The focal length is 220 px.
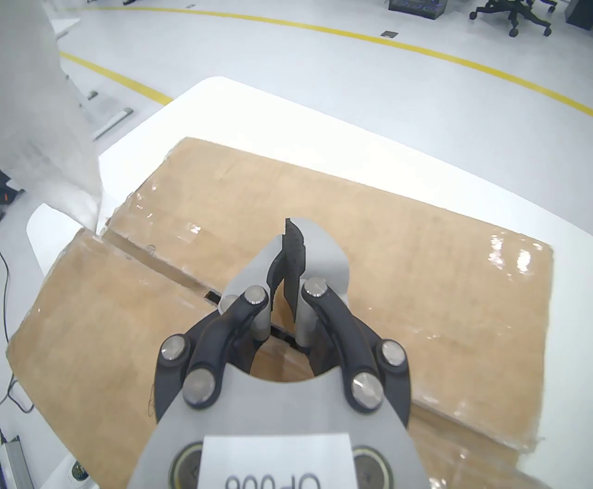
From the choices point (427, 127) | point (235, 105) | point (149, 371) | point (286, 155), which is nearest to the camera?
point (149, 371)

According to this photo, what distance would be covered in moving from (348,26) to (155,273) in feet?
8.447

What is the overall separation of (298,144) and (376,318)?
380 mm

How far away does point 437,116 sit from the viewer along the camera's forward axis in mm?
1208

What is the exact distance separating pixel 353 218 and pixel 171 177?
0.157 meters

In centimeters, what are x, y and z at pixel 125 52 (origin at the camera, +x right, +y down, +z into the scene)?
(-174.6, -204.2, 225.1)

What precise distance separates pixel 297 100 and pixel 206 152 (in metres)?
1.485

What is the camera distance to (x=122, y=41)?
243.2 centimetres

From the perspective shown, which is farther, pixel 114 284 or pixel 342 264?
pixel 114 284

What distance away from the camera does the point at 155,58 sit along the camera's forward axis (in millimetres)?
2038

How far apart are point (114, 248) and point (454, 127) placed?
1.588 metres

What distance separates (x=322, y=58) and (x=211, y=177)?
6.477 ft

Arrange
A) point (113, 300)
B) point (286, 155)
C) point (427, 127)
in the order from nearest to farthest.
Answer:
point (113, 300) < point (286, 155) < point (427, 127)

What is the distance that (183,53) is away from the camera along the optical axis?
6.521 feet

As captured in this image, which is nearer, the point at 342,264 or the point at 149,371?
the point at 342,264

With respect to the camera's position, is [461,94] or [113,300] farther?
[461,94]

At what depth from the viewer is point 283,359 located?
0.120 m

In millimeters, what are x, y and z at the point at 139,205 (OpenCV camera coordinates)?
(-122, -27, 182)

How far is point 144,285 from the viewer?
15.2 cm

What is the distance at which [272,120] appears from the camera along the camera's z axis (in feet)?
1.531

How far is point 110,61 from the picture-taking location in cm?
219.4

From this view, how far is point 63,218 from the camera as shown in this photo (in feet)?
1.421

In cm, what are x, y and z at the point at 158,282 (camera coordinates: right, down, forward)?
(-8.8, 3.0, 15.1)
